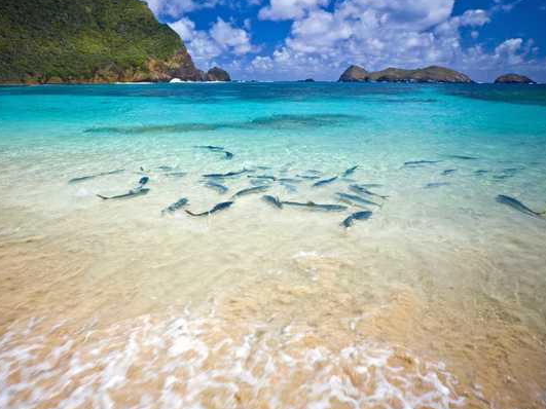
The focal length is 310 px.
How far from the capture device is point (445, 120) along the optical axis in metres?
20.1

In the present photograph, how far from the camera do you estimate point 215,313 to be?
10.5 ft

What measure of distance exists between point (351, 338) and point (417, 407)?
28.4 inches

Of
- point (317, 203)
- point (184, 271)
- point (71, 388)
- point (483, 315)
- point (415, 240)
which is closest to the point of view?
point (71, 388)

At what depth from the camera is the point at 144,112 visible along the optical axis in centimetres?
2464

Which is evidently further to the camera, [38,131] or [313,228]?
[38,131]

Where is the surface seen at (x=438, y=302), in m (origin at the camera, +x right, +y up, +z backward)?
(1.83, -1.08, -3.45)

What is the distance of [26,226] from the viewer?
16.6 feet

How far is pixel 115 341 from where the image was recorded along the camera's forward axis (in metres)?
2.81

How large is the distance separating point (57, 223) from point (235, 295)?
3.75 m

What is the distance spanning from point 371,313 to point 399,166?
272 inches

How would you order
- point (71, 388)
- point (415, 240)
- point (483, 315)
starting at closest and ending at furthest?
point (71, 388)
point (483, 315)
point (415, 240)

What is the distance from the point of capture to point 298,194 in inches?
268

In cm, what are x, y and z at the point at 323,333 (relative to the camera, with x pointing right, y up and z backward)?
(48, -121, -296)

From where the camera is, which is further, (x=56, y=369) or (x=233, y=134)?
(x=233, y=134)

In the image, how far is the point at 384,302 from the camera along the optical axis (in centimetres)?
342

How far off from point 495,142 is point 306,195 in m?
11.1

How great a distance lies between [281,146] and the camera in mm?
12059

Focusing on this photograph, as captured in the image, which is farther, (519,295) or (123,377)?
(519,295)

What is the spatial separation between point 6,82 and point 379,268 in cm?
9705

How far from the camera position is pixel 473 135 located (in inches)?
584

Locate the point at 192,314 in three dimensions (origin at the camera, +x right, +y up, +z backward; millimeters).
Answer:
(-815, -1118, -3175)

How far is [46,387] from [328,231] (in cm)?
394
